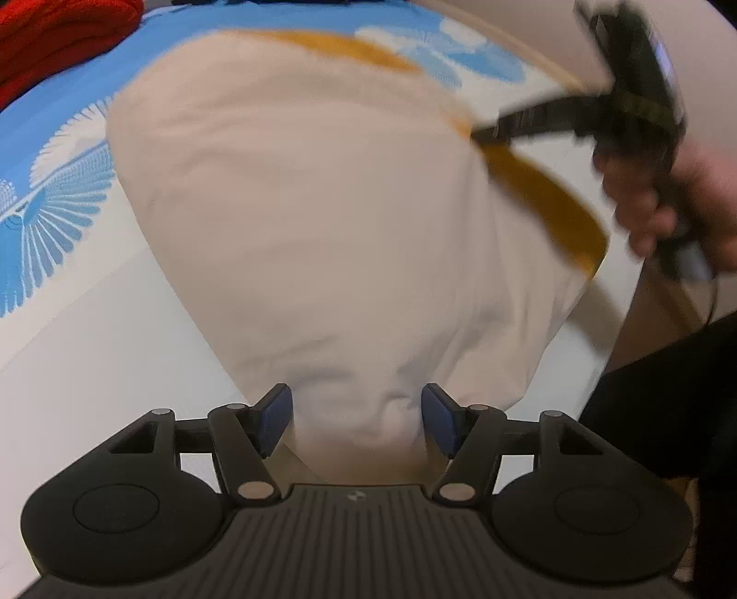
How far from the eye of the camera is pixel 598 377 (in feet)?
0.837

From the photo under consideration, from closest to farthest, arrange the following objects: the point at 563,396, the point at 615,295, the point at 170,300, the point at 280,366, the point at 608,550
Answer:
the point at 608,550, the point at 280,366, the point at 170,300, the point at 563,396, the point at 615,295

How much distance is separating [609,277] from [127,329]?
17.68 inches

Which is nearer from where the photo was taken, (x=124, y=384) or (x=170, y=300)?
(x=124, y=384)

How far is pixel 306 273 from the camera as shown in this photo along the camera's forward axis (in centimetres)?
14.2

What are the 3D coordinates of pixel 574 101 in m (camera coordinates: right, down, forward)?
(0.130, -0.128, 0.151)

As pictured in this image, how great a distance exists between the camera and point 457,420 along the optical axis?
0.102 metres

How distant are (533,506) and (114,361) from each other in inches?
8.49

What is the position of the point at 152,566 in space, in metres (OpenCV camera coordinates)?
(-0.033, 0.040, 0.034)

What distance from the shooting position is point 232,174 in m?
0.152

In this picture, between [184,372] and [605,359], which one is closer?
[184,372]

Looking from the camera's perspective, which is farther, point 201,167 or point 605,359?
point 605,359

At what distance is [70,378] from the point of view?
0.508 feet

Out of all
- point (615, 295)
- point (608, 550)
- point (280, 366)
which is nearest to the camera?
point (608, 550)

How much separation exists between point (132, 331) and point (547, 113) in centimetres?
29.3

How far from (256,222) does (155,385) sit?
11.3 centimetres

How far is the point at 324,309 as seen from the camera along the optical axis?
0.139 meters

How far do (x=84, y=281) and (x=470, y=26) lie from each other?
1.039m

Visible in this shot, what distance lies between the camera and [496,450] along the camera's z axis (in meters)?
0.076

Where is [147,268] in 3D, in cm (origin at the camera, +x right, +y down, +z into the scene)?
(-15.0, -2.9, 20.6)

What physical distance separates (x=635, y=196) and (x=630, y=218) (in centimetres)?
1.7

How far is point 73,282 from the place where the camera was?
0.189 m

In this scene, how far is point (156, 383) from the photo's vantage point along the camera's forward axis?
0.171 m
